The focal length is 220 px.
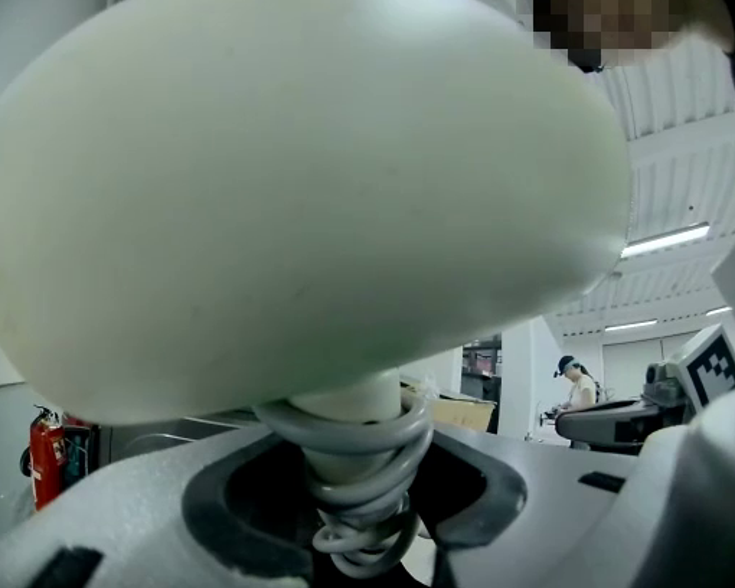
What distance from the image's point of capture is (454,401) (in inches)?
23.92

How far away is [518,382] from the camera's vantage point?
143.3 centimetres

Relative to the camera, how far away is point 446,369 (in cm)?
109.0

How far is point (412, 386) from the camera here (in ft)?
2.546

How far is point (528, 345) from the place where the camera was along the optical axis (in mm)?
1496

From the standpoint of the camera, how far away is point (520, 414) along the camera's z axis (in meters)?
1.308

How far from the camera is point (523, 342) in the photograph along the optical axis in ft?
5.025
